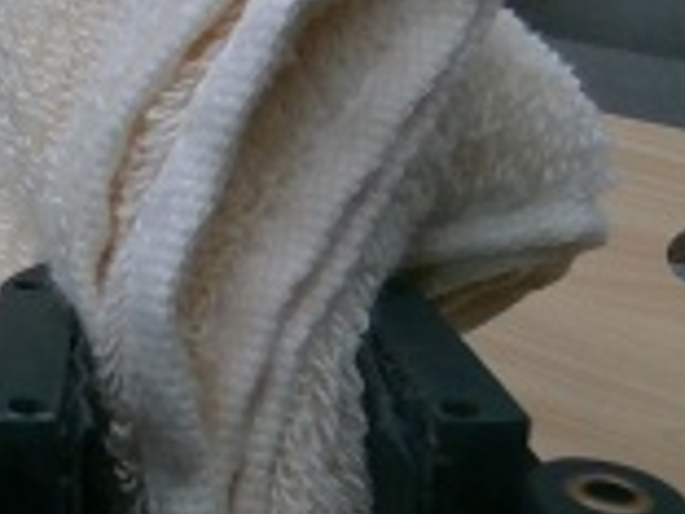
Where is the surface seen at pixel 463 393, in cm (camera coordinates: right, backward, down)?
(0.9, -8.0, 1.1)

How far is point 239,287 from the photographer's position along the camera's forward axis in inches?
3.18

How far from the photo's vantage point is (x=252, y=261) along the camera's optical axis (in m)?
0.081

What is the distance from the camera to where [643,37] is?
1.665m

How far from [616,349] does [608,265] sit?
0.047 meters

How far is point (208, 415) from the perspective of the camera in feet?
0.263

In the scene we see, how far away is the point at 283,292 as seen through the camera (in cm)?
8.1

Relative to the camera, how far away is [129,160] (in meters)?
0.079

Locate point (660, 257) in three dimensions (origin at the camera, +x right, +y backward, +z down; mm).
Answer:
(128, -439, 0)

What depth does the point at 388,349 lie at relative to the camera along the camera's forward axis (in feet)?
0.282

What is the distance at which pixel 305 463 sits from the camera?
0.276 feet

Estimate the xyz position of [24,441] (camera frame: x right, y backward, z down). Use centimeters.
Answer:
(-2.4, -6.9, 1.4)

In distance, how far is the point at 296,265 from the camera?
82 millimetres
